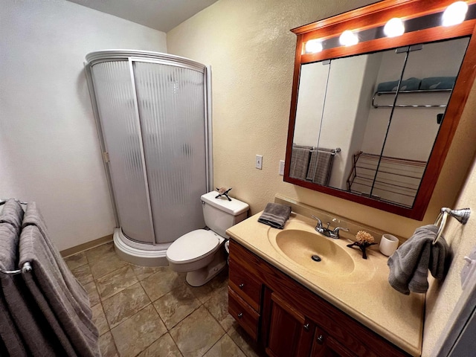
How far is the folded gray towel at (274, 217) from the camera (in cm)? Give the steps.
Endpoints: (263, 210), (288, 219)
True size ≈ 18.2 cm
Apparent size = √((288 − 263)² + (219 − 210)²) = 27 px
Focal length ≈ 180 px
Depth = focal length × true size / apparent size = 180 × 18.2 / 27 = 121.3 cm
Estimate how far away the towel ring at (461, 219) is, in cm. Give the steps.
Endpoints: (433, 240), (469, 216)
True size ≈ 13.2 cm
Apparent size = √((469 − 433)² + (240 − 216)²) = 43 px
Depth = focal length × true size / apparent size = 180 × 13.2 / 43 = 55.3 cm
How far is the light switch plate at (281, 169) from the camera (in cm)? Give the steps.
Endpoints: (282, 160), (280, 175)
True size ≈ 11.8 cm
Apparent size = √((282 − 280)² + (175 − 160)²) = 15 px
Depth = focal length × true size / apparent size = 180 × 11.8 / 15 = 141.6 cm
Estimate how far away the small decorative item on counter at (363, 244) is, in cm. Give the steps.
Endpoints: (347, 244), (367, 258)
True size ≈ 12.7 cm
Apparent size = √((367 − 347)² + (258 − 244)²) = 24 px
Depth = focal length × true size / apparent size = 180 × 12.7 / 24 = 95.2 cm
